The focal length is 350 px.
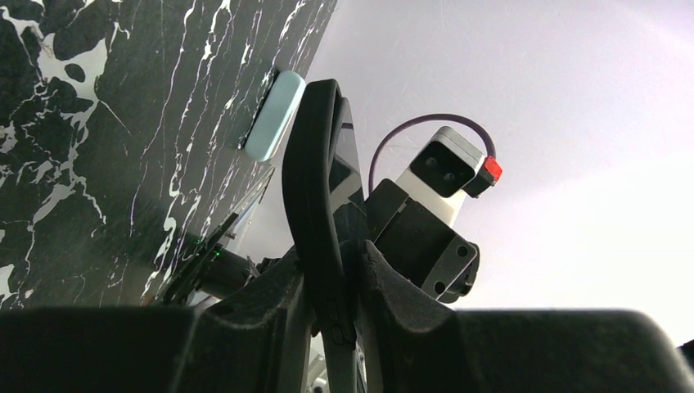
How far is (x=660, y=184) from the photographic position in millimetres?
622

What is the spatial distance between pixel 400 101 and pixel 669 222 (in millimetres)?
551

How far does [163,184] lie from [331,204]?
17.2cm

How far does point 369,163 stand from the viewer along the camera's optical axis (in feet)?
2.219

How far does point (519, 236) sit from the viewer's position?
27.63 inches

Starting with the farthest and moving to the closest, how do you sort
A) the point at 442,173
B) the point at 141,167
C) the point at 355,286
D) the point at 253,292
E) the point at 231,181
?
the point at 231,181
the point at 442,173
the point at 141,167
the point at 355,286
the point at 253,292

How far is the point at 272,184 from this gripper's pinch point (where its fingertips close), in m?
0.606

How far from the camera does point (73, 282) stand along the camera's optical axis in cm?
17.2

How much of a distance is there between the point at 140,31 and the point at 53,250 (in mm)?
97

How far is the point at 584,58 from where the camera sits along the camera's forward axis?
555 mm

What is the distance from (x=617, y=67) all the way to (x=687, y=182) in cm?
25.5

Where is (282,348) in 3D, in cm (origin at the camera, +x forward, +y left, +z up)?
(7.3, 1.2, -3.1)

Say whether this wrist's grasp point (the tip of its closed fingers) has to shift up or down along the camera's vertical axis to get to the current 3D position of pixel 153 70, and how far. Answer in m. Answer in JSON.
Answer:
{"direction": "up", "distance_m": 0.075}

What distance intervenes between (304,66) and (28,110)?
45.8cm

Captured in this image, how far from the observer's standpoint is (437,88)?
0.603 m

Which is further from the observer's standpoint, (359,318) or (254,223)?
(254,223)

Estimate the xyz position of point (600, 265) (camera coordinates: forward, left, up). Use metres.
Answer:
(0.709, -0.526, -0.133)

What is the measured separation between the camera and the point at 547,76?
573 mm

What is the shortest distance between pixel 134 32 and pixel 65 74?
33 millimetres

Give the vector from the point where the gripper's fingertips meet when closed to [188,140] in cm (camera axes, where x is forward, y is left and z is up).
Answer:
(8.2, 9.7, 5.7)

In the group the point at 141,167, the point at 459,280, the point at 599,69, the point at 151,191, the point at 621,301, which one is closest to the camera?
the point at 141,167

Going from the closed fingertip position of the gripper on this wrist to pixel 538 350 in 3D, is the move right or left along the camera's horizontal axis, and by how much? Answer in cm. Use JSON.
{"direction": "right", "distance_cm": 2.0}

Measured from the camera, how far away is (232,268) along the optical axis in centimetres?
45.8

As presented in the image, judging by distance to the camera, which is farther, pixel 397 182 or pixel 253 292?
pixel 397 182

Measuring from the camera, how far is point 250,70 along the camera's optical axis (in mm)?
285

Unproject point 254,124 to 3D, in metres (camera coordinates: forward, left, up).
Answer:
(0.384, 0.093, 0.081)

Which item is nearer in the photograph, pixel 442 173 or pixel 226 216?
pixel 442 173
